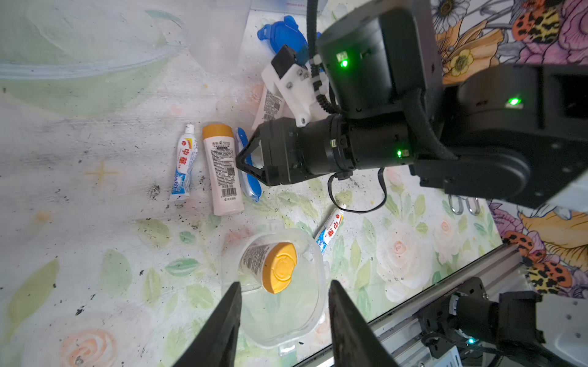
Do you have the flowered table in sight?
yes

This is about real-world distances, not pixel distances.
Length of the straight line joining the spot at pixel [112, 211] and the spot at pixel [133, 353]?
5.7 in

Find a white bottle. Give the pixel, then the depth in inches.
[274, 267], 6.9 in

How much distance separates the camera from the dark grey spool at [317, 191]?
I can't find the dark grey spool in this picture.

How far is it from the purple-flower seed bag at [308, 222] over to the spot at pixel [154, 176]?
I don't see the purple-flower seed bag anywhere in the frame.

